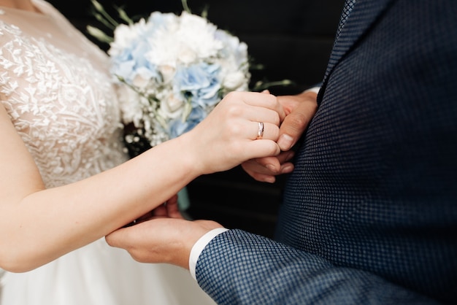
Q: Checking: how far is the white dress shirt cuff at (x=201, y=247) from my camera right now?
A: About 62.7 cm.
